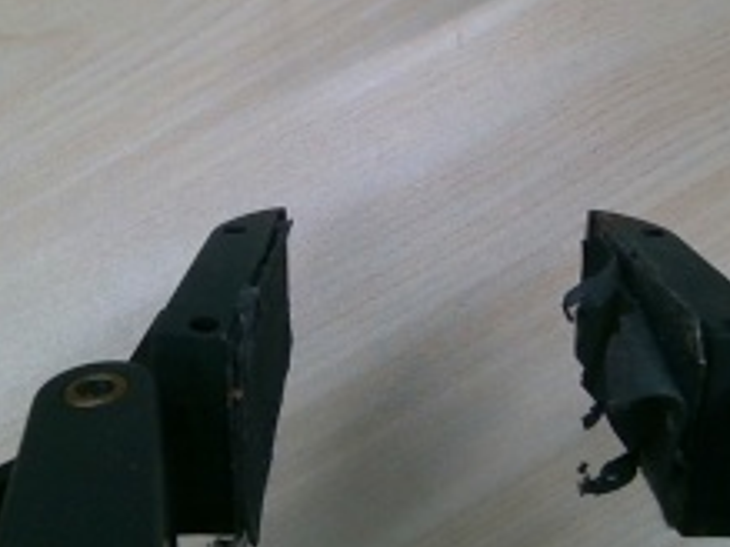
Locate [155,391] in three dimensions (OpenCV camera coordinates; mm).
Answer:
(-20, 11, 71)

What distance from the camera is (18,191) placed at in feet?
0.492

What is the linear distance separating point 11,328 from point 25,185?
1.22 inches

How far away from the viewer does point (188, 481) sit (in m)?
0.077

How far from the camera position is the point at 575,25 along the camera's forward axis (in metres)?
0.158

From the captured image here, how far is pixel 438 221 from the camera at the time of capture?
144mm

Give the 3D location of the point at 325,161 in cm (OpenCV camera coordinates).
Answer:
(-0.8, -2.3, 15.0)

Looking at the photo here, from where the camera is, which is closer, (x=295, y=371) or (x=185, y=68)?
(x=295, y=371)

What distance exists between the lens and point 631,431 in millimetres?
83

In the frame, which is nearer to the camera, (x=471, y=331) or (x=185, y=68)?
(x=471, y=331)

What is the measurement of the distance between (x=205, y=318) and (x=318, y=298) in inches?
2.48

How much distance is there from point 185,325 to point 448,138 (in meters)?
0.089

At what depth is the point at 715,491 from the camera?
0.252 feet

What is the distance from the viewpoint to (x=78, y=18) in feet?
0.540

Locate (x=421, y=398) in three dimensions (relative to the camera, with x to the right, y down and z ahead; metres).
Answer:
(0.010, 0.022, 0.133)

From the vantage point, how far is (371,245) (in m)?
0.143

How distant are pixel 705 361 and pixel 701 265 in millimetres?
17

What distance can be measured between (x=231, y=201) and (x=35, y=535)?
3.90 inches

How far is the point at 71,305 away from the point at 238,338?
0.254 ft

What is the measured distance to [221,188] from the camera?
148mm
